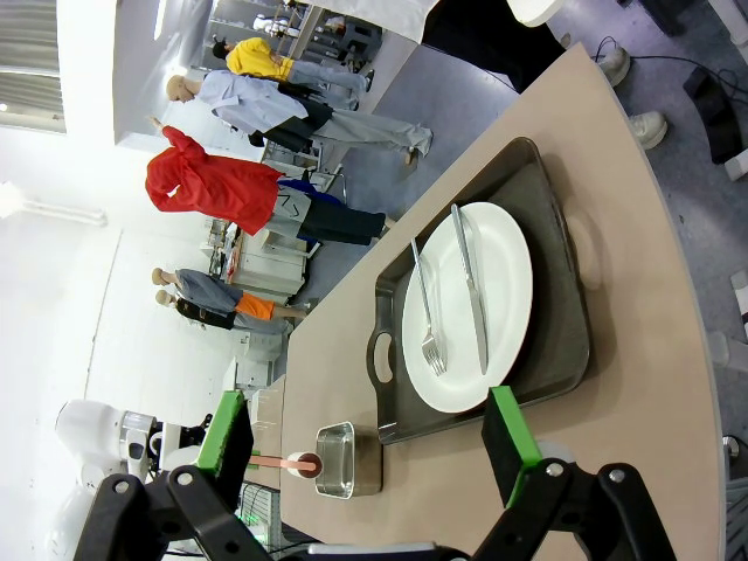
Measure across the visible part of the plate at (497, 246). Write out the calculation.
True span ≈ 25.5 cm
Edges: (446, 412), (488, 202)
Apparent span = √((488 − 446)² + (412 − 202)²) = 214 px
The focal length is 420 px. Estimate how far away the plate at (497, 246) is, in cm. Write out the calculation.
Distance = focal length × true span / apparent span = 420 × 25.5 / 214 = 50.0 cm
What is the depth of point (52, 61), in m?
2.86
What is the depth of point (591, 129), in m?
0.38
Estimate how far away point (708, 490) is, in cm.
20.8
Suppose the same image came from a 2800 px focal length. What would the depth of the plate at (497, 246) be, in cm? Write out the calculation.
Distance = focal length × true span / apparent span = 2800 × 25.5 / 214 = 333.6 cm
